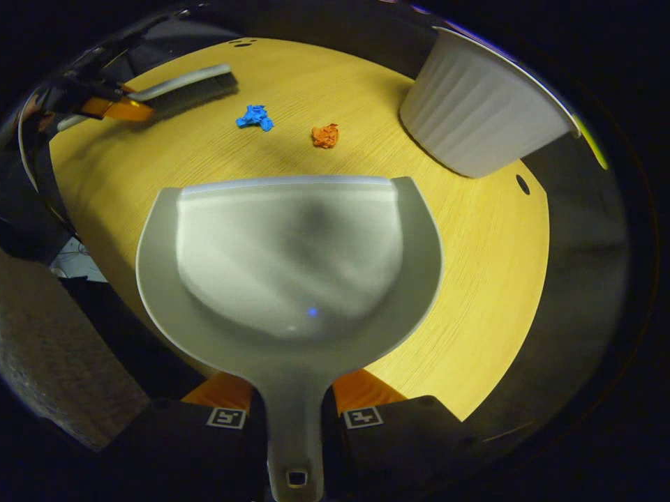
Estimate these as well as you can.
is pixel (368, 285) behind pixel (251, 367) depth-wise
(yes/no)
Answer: Yes.
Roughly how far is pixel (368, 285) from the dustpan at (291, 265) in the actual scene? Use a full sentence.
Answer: The vector from pixel (368, 285) to the dustpan at (291, 265) has a length of 5.7 cm.
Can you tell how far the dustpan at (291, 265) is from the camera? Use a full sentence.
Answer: Relative to the camera, the dustpan at (291, 265) sits at a depth of 15.6 cm.
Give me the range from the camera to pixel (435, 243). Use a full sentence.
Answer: The estimated depth of pixel (435, 243) from the camera is 13.7 cm.
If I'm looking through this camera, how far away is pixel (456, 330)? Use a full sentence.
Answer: By my estimate, pixel (456, 330) is 21.9 cm from the camera.
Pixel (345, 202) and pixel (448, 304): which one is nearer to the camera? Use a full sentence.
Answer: Between pixel (345, 202) and pixel (448, 304), the one more in the foreground is pixel (345, 202).
